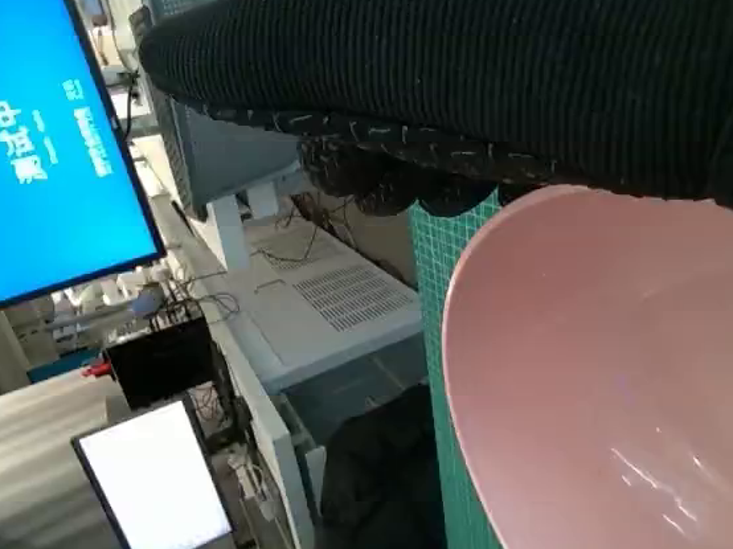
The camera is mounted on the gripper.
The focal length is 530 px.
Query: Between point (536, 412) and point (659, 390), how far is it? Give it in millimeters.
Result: ~41 mm
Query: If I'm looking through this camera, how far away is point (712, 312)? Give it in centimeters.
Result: It's about 15.3 cm away.
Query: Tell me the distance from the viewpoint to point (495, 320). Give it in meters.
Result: It's 0.168 m away.
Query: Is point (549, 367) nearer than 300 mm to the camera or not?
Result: yes
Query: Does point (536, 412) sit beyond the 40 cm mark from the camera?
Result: no
